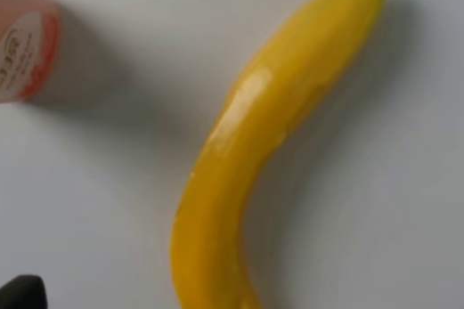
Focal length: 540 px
(1) remaining fingertip advance to the banana located at (248, 187), in inches?
Solution: ~4.9 inches
